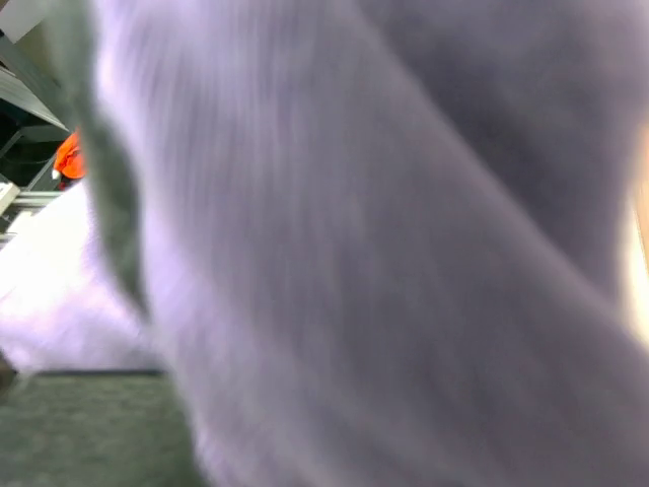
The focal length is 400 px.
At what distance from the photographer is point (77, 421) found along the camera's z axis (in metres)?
0.03

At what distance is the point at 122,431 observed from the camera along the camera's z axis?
0.100 ft

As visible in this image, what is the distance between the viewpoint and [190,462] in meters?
0.03

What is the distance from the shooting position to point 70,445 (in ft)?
0.10

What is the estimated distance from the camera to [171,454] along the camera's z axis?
3.1cm

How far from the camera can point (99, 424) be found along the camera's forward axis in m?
0.03

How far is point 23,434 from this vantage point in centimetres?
3.1

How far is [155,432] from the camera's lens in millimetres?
31

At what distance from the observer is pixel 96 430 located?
3.1cm
